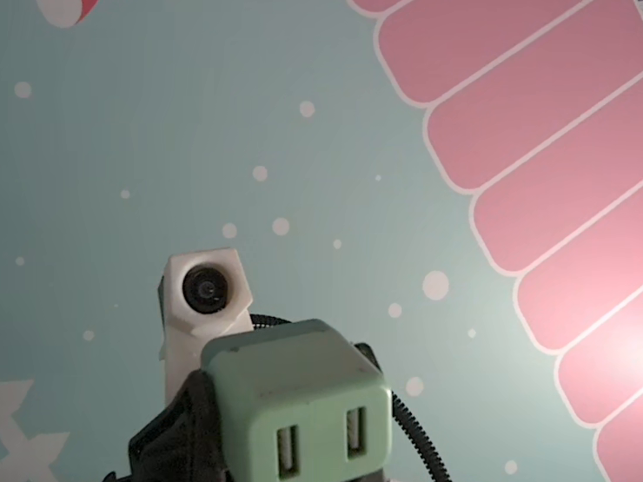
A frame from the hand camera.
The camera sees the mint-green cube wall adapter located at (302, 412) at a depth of 15 centimeters.
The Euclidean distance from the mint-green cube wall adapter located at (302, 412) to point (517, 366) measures 57 centimeters.
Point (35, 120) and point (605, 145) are 61 centimeters apart.
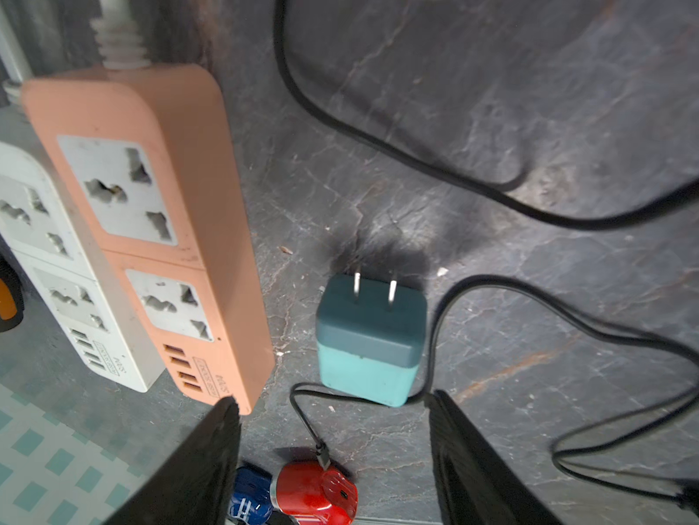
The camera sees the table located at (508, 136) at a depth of 9 centimeters.
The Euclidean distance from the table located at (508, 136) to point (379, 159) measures 4 centimeters.
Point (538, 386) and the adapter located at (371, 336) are 9 centimeters apart.
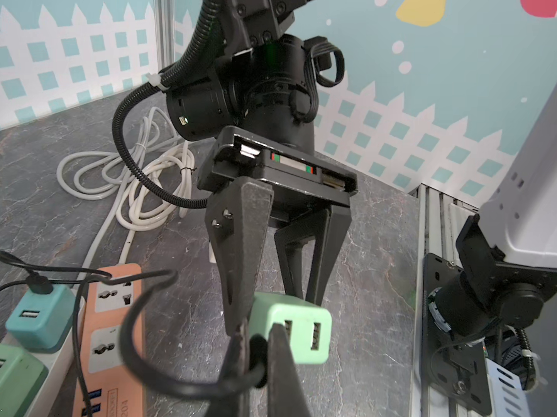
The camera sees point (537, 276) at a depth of 27 centimeters.
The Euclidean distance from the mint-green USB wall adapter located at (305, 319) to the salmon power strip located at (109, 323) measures 20 centimeters.
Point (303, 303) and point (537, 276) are 26 centimeters apart.
